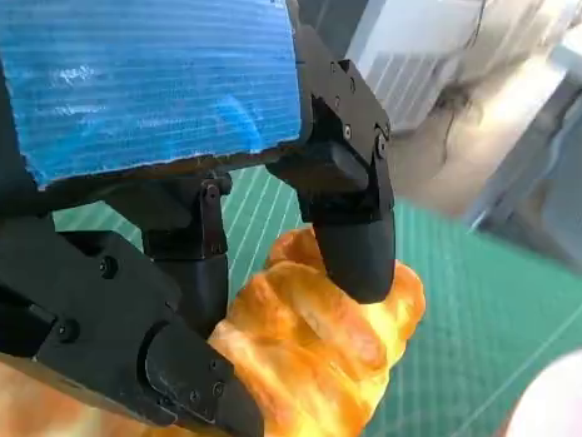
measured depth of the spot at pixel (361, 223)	13.4 centimetres
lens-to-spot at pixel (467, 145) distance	217.3 centimetres
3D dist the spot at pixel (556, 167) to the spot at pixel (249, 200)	83.3 centimetres
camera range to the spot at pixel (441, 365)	28.1 centimetres
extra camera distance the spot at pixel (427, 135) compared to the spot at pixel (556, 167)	116.0 centimetres
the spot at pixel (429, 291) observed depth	32.7 centimetres
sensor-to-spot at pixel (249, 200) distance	33.2 centimetres
